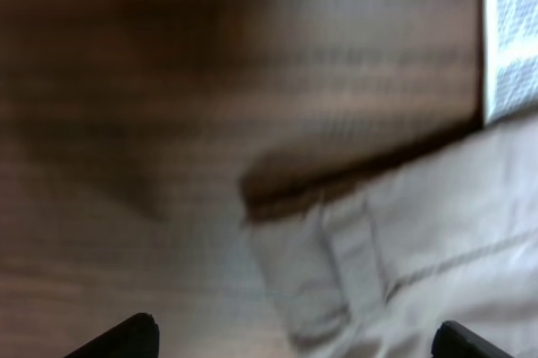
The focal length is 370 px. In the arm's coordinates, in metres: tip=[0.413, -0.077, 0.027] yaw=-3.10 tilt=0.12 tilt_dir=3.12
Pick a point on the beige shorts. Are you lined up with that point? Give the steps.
Beige shorts: pixel (497, 239)
Where the gripper would land: (283, 259)
Offset right in the picture ≈ 0.077 m
Offset up in the picture ≈ 0.003 m
Picture right, in the arm's axes = (cos(yaw), sin(yaw)) = (cos(-3.10), sin(-3.10)) = (-0.999, -0.042)
Picture up, in the arm's axes = (-sin(yaw), cos(yaw)) = (0.042, -0.999)
Move = offset right × picture right + offset up × picture up = 0.077 × (-0.999, -0.042) + 0.003 × (0.042, -0.999) = (-0.077, -0.006) m
New position = tip + move = (0.413, -0.077) + (-0.077, -0.006) = (0.336, -0.083) m
Length of the move = √((-0.077)² + (-0.006)²) = 0.077 m
Lined up (within 0.02 m)? 0.077 ≥ 0.02, so no
